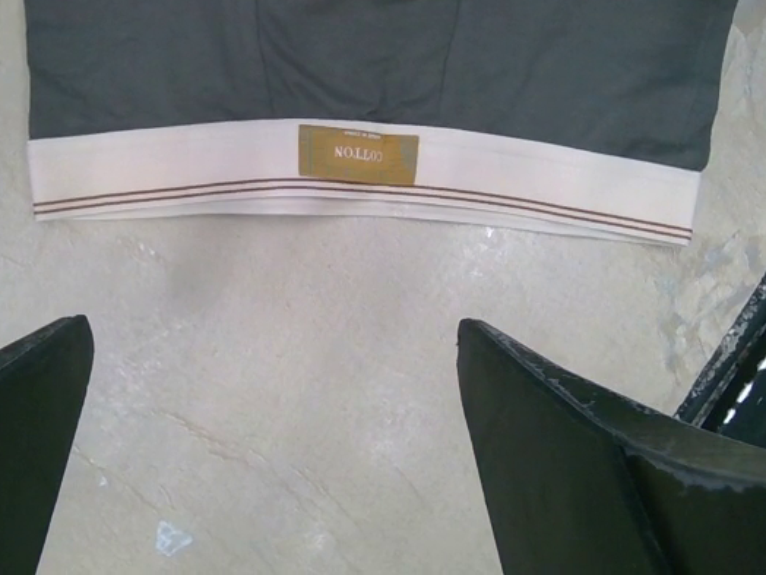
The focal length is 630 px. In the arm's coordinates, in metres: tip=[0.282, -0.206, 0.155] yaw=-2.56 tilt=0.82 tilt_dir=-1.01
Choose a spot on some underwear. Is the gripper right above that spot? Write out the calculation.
Underwear: at (379, 44)
Spot straight below the gripper: (278, 274)
Offset right in the image ≈ 0.045 m
Offset up in the image ≈ 0.105 m
Image right, in the arm's axes = (cos(yaw), sin(yaw)) = (cos(-2.56), sin(-2.56)) = (-0.836, -0.549)
Image up, in the arm's axes = (-sin(yaw), cos(yaw)) = (0.549, -0.836)
Move = offset right × image right + offset up × image up = 0.045 × (-0.836, -0.549) + 0.105 × (0.549, -0.836) = (0.020, -0.112) m
Target = tip + move = (0.282, -0.206) + (0.020, -0.112) = (0.302, -0.318) m
Distance to move = √(0.020² + (-0.112)²) = 0.114 m
Lined up (within 0.02 m)? 0.114 ≥ 0.02, so no
